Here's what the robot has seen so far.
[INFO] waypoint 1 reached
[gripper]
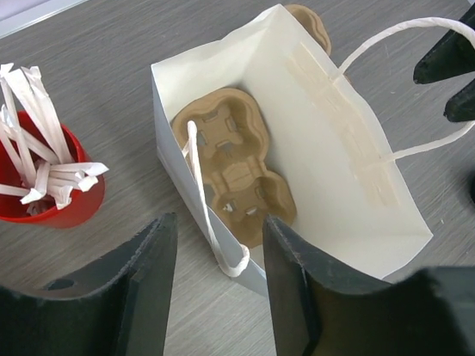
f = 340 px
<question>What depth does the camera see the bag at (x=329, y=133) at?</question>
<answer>Its depth is about 31.0 cm.</answer>
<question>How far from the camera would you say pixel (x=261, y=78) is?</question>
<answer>Close to 34.7 cm.</answer>
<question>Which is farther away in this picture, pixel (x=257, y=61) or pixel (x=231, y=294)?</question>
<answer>Pixel (x=231, y=294), I'd say.</answer>
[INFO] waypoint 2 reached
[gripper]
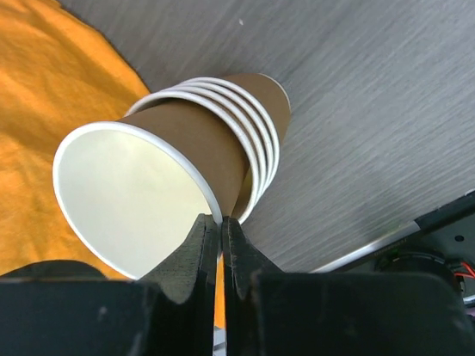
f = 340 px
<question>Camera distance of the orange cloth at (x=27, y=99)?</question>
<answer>Somewhere near 24.1 cm.</answer>
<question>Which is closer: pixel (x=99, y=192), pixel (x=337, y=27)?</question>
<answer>Looks like pixel (x=99, y=192).</answer>
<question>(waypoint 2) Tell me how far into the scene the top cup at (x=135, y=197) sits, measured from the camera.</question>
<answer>Estimated at 18.6 cm.</answer>
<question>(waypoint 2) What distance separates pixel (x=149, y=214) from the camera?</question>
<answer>Approximately 18.7 cm.</answer>
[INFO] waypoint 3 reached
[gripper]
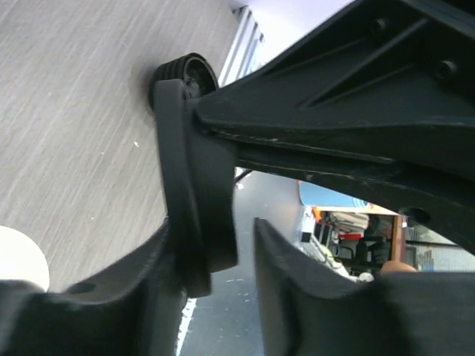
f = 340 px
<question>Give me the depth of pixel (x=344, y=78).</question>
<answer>10.9 cm, roughly.</answer>
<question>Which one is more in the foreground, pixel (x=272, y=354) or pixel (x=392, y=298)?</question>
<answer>Pixel (x=392, y=298) sits closer.</answer>
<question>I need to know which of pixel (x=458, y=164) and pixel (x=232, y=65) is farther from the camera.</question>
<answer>Pixel (x=232, y=65).</answer>
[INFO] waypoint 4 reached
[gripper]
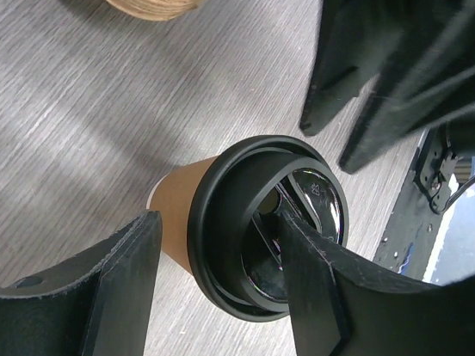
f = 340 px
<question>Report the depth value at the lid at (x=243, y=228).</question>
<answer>Maybe 13.1 cm.</answer>
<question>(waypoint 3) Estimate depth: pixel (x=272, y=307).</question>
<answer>The camera is 7.2 cm from pixel (x=272, y=307).</answer>
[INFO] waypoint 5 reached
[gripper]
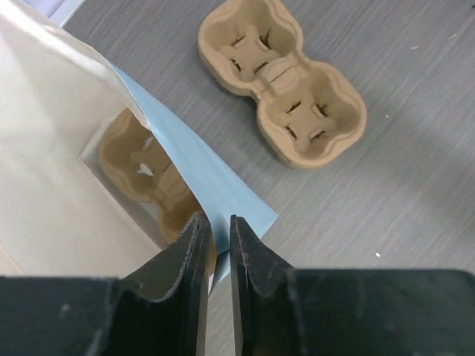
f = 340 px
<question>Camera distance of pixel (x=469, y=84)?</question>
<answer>Roughly 43.1 cm.</answer>
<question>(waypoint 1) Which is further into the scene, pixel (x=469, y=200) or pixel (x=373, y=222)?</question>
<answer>Probably pixel (x=469, y=200).</answer>
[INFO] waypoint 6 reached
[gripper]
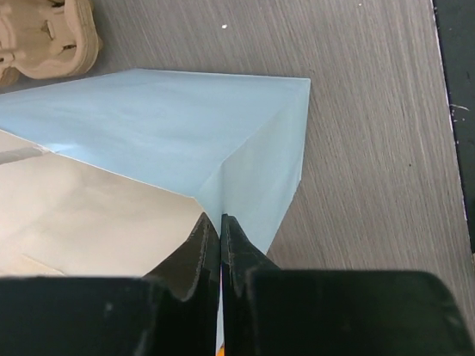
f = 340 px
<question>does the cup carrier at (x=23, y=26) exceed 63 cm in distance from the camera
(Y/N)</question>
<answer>N</answer>
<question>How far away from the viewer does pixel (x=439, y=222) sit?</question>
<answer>Its depth is about 38.2 cm.</answer>
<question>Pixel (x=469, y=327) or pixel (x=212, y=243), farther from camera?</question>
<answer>Pixel (x=469, y=327) is further away.</answer>
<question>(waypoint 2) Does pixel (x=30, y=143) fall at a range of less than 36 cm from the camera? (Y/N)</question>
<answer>Y</answer>
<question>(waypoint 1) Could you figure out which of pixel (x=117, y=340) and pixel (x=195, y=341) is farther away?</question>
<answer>Pixel (x=195, y=341) is farther.</answer>
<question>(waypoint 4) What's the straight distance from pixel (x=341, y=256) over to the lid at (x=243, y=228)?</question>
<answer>Roughly 4.6 cm.</answer>
